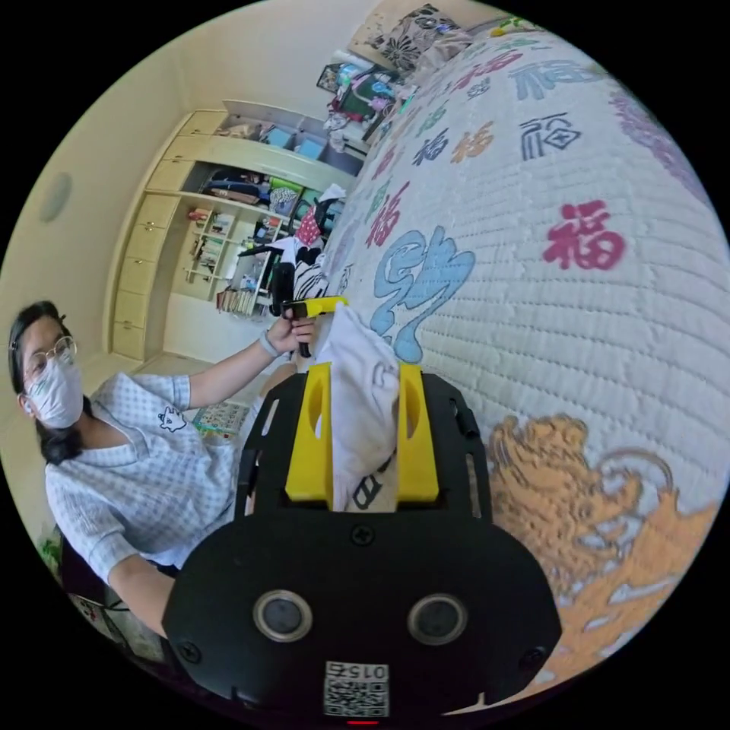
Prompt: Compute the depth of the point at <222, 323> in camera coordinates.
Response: 2546 millimetres.

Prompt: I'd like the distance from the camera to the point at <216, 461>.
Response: 389 millimetres.

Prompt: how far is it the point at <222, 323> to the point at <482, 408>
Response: 3250 millimetres.

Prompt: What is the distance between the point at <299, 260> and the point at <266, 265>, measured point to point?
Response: 1873 millimetres.

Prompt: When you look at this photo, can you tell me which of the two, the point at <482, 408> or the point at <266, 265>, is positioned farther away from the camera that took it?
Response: The point at <266, 265>.

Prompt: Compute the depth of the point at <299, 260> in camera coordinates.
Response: 703 millimetres.

